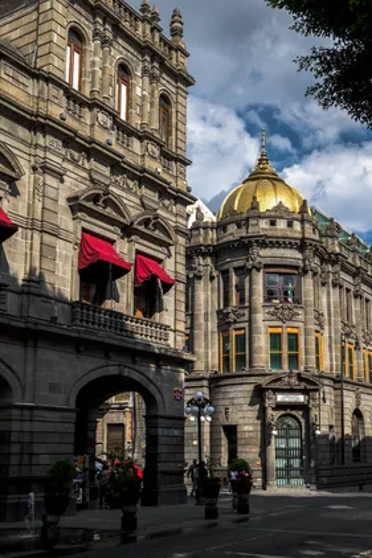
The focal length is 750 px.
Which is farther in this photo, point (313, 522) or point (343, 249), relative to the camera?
point (343, 249)

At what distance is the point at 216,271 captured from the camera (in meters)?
46.2

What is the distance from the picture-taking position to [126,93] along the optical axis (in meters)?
28.0

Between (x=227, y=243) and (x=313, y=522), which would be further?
(x=227, y=243)

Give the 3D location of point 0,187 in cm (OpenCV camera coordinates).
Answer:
(-530, -263, 2152)

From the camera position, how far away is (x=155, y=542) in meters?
16.6

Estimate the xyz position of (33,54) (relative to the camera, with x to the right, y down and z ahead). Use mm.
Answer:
(-4914, -7241, 24137)

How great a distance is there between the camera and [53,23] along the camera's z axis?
78.4 feet

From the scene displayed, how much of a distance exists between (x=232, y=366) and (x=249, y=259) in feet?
20.7

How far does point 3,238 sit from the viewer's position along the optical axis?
21326 millimetres

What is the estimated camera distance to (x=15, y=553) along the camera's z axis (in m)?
14.9

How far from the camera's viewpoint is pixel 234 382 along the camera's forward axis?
43.3 metres

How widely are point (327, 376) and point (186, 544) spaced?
29.8 meters

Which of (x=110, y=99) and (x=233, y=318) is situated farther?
(x=233, y=318)

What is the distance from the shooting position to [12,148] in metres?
22.2

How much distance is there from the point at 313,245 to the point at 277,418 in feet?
34.1

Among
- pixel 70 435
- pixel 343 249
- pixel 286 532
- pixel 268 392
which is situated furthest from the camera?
pixel 343 249

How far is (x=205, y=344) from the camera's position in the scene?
45333 millimetres

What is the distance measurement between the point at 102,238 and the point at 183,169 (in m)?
6.74

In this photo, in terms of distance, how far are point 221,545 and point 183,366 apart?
12.9m

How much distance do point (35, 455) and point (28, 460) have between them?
254 millimetres

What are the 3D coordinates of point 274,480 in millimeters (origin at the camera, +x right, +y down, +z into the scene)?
(4766, 10831, 40944)

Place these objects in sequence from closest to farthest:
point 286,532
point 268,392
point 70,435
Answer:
point 286,532
point 70,435
point 268,392
